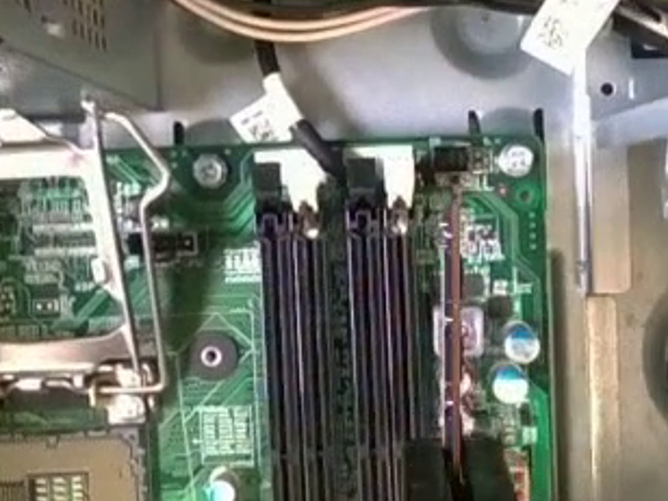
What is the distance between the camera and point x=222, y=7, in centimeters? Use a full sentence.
The distance between the lens and point x=222, y=7 is 19.3 centimeters.
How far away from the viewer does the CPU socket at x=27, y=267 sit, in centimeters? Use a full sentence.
The CPU socket at x=27, y=267 has a depth from the camera of 20.6 centimeters.
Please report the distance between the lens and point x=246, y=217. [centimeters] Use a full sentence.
Point x=246, y=217 lies at roughly 20.4 centimeters from the camera.
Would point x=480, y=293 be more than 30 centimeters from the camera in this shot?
No.
